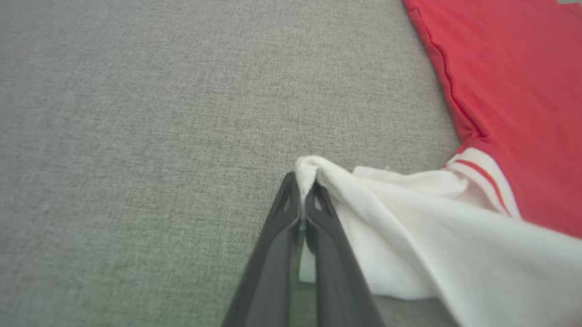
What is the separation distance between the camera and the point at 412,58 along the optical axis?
15.9cm

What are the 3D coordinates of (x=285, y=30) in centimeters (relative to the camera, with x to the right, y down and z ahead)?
(-0.4, -9.1, 16.8)

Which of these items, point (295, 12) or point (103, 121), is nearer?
point (103, 121)

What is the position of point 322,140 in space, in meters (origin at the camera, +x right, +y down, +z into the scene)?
(0.015, -0.011, 0.121)

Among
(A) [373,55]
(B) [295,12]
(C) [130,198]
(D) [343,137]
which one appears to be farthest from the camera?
(B) [295,12]

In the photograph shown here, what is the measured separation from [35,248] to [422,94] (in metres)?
0.20

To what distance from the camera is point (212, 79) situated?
5.47 inches

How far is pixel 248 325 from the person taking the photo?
5.2 centimetres

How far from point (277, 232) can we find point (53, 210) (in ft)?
0.32

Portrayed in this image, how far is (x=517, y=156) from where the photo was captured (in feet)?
0.39

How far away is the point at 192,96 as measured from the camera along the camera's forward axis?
131 millimetres

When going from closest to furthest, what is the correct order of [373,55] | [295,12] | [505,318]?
[505,318] < [373,55] < [295,12]

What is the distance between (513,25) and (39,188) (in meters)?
0.32

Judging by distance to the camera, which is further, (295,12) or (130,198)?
(295,12)

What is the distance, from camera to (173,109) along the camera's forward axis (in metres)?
0.13

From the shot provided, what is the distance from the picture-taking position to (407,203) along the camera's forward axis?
0.289 ft

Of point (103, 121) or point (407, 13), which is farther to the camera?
point (407, 13)

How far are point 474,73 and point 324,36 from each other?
98mm

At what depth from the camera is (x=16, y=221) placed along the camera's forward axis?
0.10 meters

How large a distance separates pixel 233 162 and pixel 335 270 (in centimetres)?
6.8

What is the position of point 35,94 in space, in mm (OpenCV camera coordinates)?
(-140, -38, 129)

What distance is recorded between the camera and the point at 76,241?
0.304ft

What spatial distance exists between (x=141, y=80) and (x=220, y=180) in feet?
0.26
